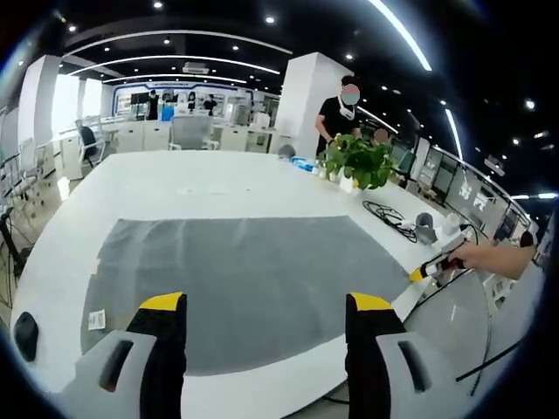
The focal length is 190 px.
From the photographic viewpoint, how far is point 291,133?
371.6 cm

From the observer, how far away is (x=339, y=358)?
7.85 inches

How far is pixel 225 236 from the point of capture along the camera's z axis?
0.404 m

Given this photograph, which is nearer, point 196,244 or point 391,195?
point 196,244

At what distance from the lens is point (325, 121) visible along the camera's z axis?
1803mm

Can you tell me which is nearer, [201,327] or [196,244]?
[201,327]

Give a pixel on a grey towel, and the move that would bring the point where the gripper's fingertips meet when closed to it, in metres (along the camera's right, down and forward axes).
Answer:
(237, 279), offset (-0.065, 0.065, 0.179)

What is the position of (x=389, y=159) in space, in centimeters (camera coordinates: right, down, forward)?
(56.2, -26.7, 77.0)

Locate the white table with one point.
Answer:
(218, 183)

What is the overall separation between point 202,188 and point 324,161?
662 millimetres

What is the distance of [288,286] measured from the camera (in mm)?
313

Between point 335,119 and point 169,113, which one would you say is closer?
point 335,119

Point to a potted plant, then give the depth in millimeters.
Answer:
(361, 161), 786 millimeters

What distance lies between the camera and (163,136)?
213.6 cm

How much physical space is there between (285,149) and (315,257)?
0.987m

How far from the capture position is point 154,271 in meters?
0.263

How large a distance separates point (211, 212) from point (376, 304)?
45.4cm

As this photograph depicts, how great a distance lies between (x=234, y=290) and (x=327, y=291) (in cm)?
16.9

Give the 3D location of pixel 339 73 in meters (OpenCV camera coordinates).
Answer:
(1.528, -3.357, 3.343)

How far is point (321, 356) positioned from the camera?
7.94 inches
